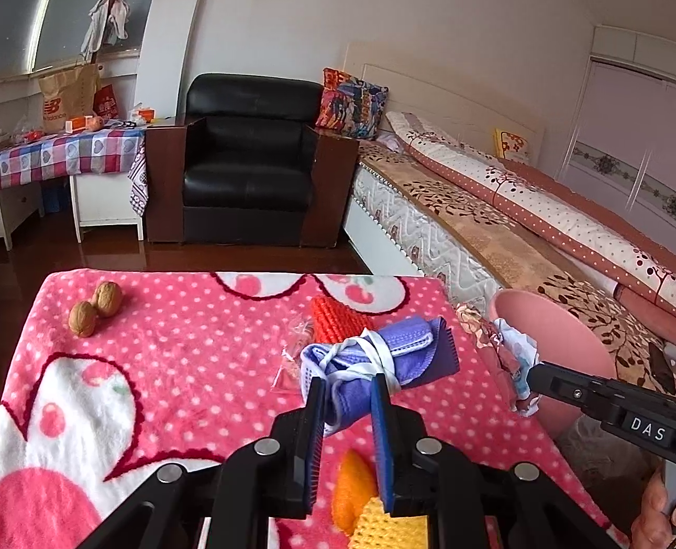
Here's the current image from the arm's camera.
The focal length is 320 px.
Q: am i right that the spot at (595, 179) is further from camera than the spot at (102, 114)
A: yep
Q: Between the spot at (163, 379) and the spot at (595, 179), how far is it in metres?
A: roughly 3.31m
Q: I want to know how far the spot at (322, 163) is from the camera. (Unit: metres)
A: 1.32m.
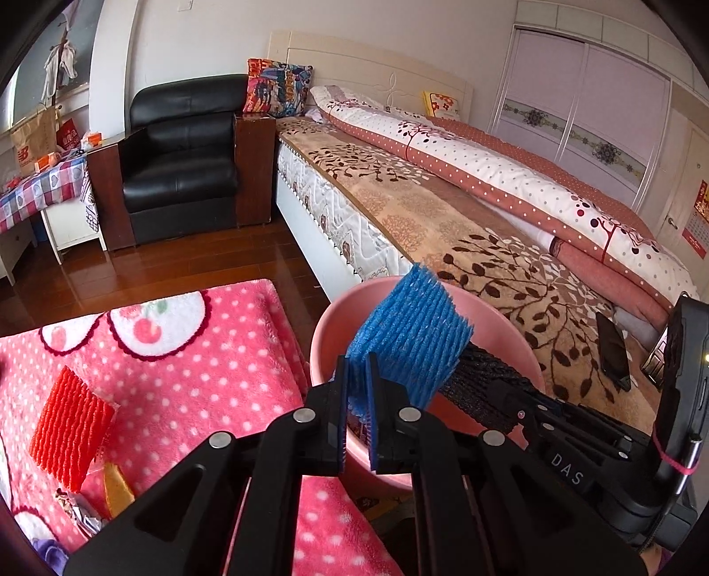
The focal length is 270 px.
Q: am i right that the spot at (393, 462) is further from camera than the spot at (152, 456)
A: nope
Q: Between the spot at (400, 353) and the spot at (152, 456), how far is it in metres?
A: roughly 0.20m
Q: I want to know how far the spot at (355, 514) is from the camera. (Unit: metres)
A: 0.14m.
